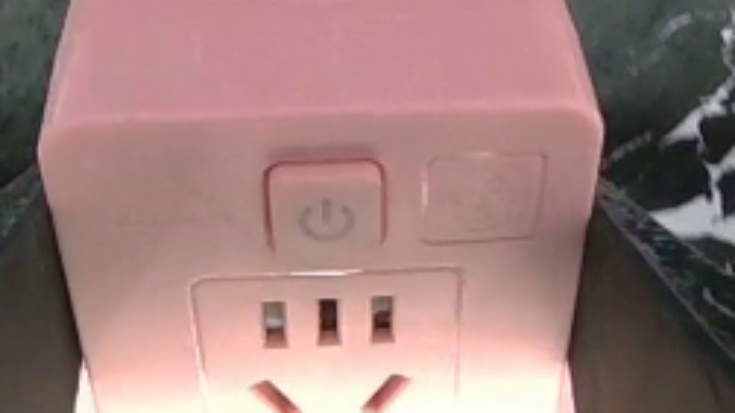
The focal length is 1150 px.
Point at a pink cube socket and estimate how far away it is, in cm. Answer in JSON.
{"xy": [320, 147], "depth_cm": 11.7}
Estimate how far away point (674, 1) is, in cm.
22.6
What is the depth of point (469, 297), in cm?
12.9
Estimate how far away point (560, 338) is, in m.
0.134
